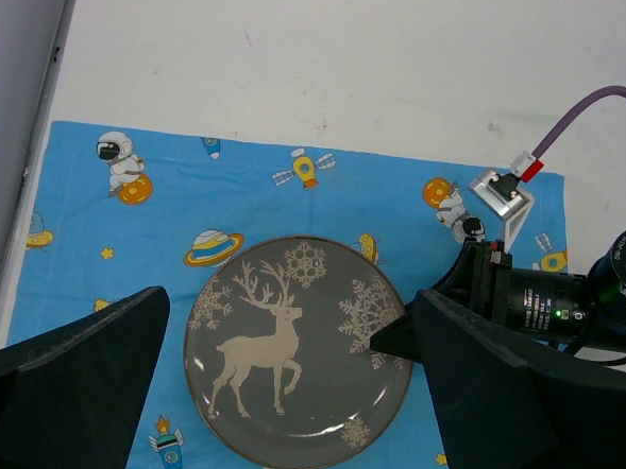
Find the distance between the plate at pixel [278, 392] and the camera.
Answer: around 38.0 cm
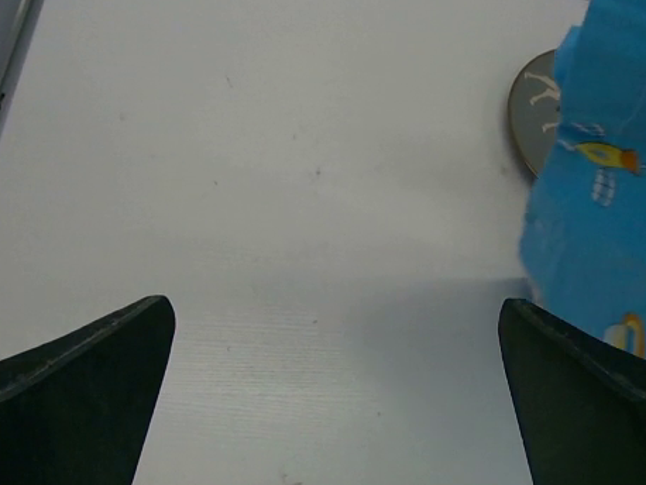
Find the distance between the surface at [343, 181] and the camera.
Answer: around 52.8 cm
